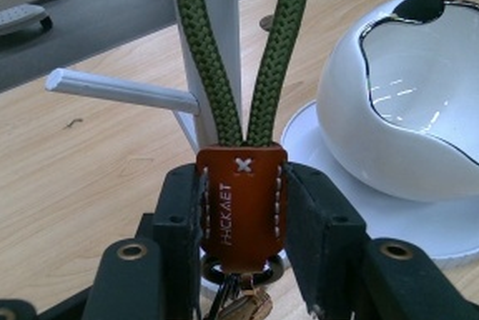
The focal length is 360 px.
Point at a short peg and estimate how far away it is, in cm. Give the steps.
Pixel: (120, 92)
Edges: (47, 78), (195, 102)
Size in pixels = √((195 − 47)² + (102 − 78)²) = 150 px
Physical size ≈ 4.9 cm
Depth = focal length × physical size / size in pixels = 360 × 4.9 / 150 = 11.8 cm
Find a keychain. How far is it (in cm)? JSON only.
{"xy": [241, 205], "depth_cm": 9.5}
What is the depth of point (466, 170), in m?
0.186
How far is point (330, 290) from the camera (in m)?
0.079
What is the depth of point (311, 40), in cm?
40.9
